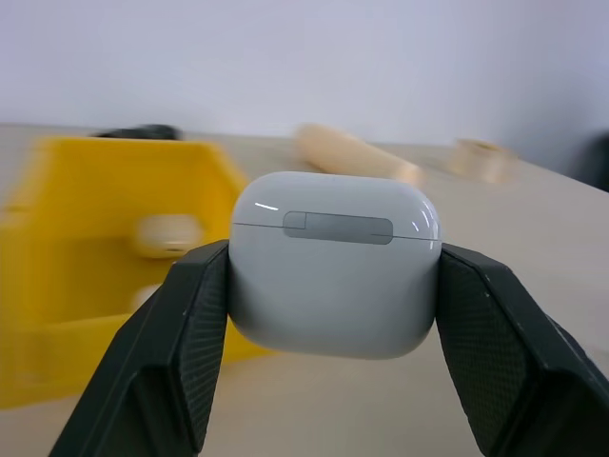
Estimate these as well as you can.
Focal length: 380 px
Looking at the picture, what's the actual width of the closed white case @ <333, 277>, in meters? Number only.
0.050
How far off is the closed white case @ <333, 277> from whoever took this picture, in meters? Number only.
0.087
